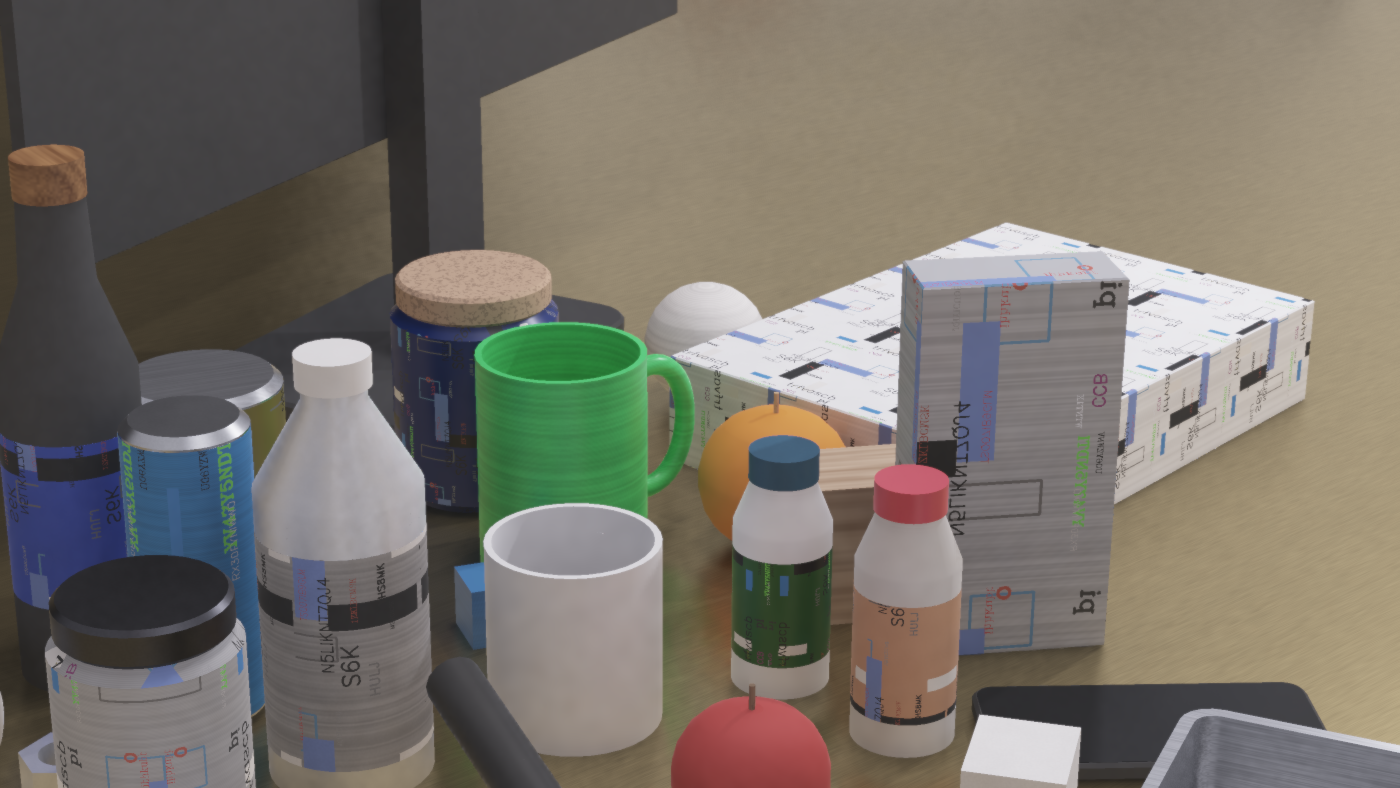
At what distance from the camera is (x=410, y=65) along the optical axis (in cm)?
138.9

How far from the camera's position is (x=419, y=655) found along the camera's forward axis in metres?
1.030

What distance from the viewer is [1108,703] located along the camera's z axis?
1096mm

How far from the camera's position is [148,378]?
45.62 inches

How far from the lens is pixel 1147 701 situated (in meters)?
1.098

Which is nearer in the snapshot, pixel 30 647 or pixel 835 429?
pixel 30 647

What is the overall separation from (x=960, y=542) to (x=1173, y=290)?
35.4cm

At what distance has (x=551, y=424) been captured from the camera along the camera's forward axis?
1176 millimetres

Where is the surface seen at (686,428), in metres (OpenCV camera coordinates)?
(-0.007, 0.017, 1.261)

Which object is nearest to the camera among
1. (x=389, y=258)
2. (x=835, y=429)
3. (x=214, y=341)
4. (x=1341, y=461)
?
(x=835, y=429)

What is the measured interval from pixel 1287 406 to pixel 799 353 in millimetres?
285

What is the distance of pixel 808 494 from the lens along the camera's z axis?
3.580 ft

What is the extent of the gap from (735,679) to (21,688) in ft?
1.007

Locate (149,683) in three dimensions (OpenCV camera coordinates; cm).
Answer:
(-19.0, 10.0, 89.8)

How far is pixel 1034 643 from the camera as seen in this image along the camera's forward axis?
1.157m

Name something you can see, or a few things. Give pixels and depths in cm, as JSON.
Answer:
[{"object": "bottle", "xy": [906, 618], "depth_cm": 104.6}, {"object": "box", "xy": [1019, 434], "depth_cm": 111.7}]

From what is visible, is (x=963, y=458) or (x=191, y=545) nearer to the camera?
(x=191, y=545)

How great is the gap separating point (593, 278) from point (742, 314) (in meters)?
0.242
